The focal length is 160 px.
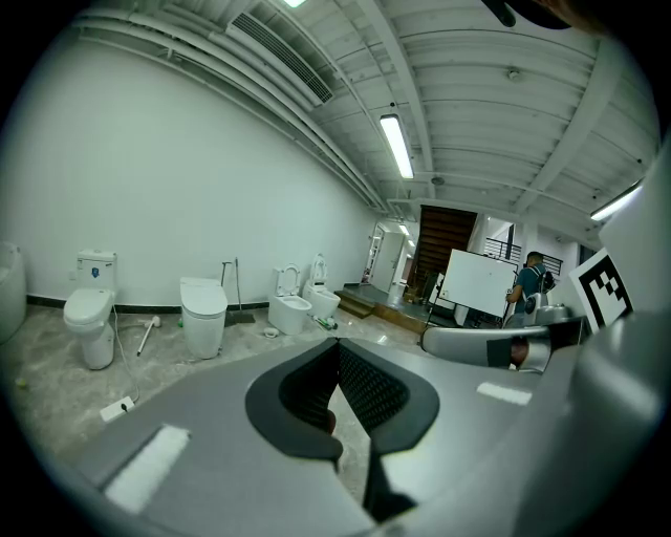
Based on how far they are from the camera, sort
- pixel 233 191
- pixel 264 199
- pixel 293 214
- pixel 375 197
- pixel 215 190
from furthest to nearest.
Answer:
1. pixel 375 197
2. pixel 293 214
3. pixel 264 199
4. pixel 233 191
5. pixel 215 190

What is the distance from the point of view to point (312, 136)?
68.23 inches

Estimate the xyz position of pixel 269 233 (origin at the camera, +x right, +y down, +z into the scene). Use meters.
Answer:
(-0.948, -0.416, 2.035)

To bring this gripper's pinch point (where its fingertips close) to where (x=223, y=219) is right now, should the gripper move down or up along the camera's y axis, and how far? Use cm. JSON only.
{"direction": "up", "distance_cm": 54.3}

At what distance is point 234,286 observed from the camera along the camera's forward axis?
178.8cm

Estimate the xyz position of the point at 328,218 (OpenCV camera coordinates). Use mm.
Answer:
(-203, -860, 2935)

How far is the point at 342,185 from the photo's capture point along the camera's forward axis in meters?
2.977

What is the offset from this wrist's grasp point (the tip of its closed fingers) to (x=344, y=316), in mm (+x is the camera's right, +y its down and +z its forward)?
(88, 939, 2777)

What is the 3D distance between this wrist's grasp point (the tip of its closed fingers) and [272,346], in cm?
170.2

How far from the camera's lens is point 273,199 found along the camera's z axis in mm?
1924

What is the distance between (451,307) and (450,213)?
88.42 inches

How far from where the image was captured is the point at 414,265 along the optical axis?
192.43 inches

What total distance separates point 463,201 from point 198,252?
4549mm

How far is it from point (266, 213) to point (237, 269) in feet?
2.640

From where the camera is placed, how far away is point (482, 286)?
6.630 feet

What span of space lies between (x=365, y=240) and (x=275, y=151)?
128.91 inches

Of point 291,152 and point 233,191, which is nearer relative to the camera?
point 233,191

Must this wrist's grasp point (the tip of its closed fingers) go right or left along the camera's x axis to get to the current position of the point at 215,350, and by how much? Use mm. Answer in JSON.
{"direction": "left", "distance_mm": 1020}

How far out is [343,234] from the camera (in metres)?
3.481

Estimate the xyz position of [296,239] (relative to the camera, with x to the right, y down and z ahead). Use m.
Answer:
(-0.688, -0.385, 2.451)

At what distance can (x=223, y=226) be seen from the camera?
1.513 meters

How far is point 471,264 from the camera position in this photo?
7.087 ft

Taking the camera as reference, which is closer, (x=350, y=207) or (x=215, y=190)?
(x=215, y=190)

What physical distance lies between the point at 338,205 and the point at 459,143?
7.515 feet

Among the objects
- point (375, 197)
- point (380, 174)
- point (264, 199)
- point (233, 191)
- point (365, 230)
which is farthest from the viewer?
point (365, 230)

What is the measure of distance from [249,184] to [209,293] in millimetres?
1286
